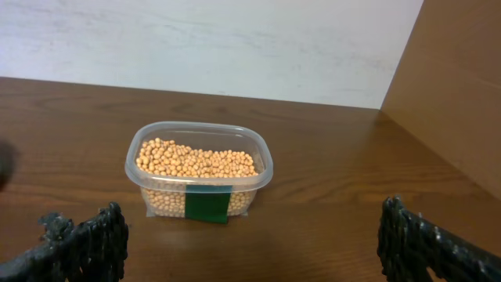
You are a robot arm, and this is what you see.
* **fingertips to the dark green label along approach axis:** 5.9 inches
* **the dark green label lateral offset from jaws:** left: 1.9 inches
